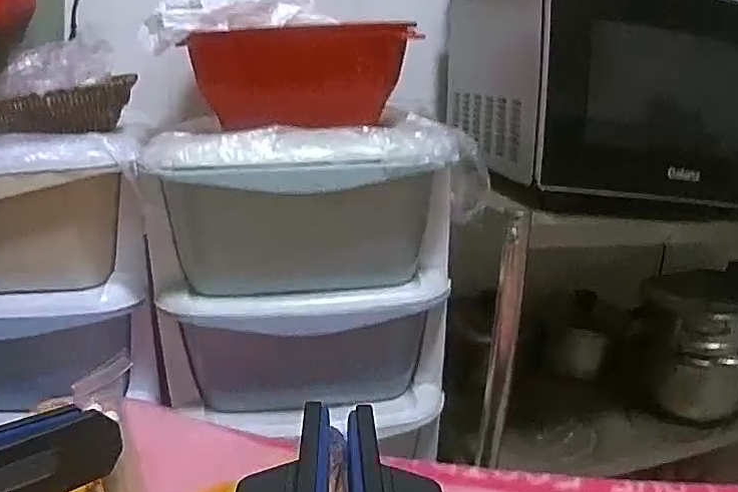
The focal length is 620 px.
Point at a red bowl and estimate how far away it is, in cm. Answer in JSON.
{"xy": [311, 77], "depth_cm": 64.6}
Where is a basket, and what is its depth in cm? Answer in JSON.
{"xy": [88, 109], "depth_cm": 65.5}
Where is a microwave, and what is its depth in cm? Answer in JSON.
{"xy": [595, 91], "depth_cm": 63.1}
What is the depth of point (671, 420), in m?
0.875
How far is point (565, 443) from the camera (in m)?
0.841
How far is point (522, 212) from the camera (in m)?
0.642
